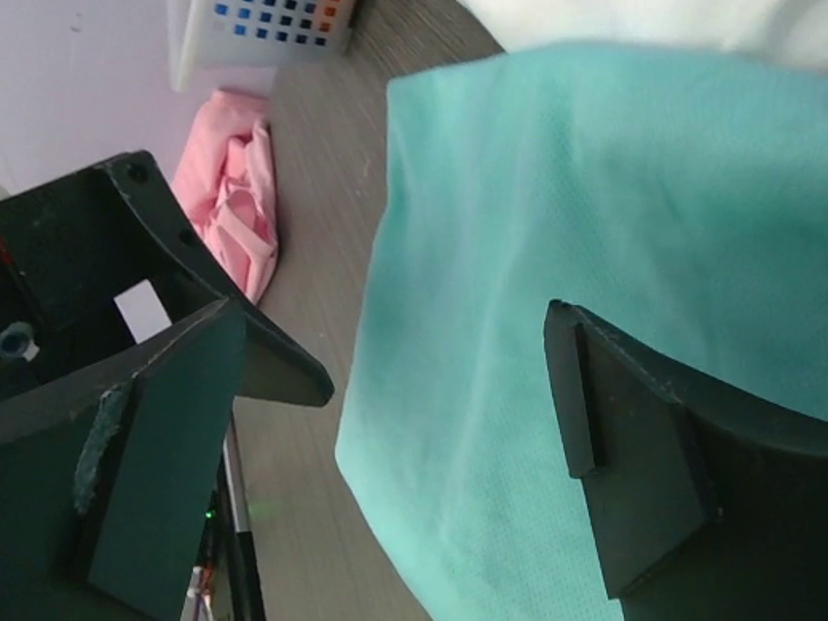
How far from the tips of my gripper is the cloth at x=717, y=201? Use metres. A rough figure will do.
0.07 m

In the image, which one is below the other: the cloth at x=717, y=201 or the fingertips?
the fingertips

